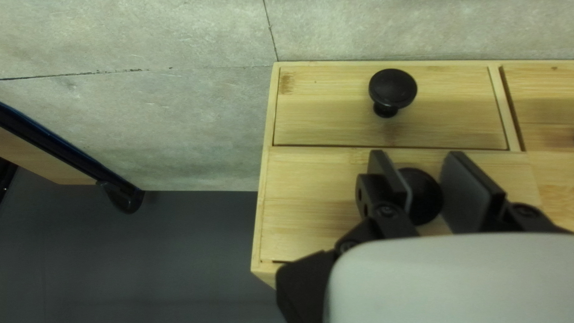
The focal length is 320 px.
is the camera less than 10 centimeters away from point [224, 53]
Nope
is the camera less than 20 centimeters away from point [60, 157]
Nope
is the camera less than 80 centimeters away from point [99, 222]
Yep
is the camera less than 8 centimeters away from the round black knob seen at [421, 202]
Nope
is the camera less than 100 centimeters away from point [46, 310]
Yep
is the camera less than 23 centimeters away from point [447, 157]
Yep
